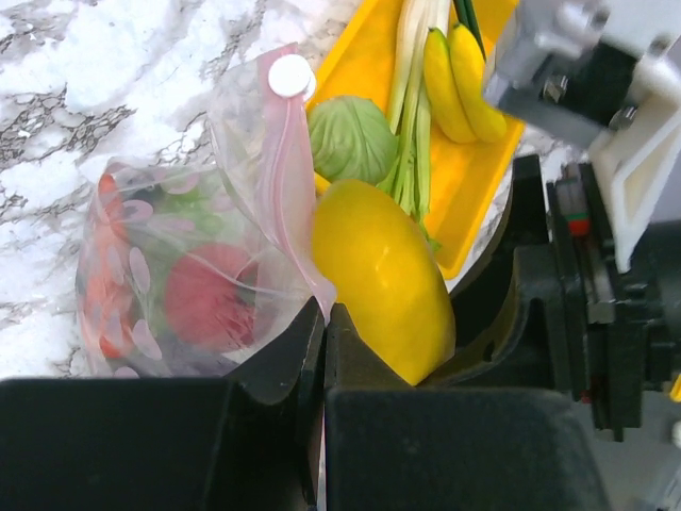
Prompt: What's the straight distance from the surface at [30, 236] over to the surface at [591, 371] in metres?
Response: 0.415 m

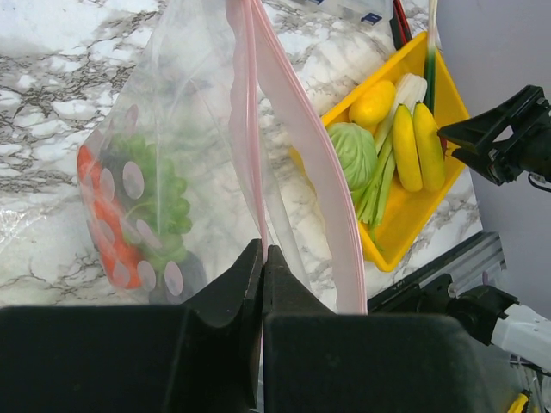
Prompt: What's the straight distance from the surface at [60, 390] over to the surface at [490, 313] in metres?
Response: 0.584 m

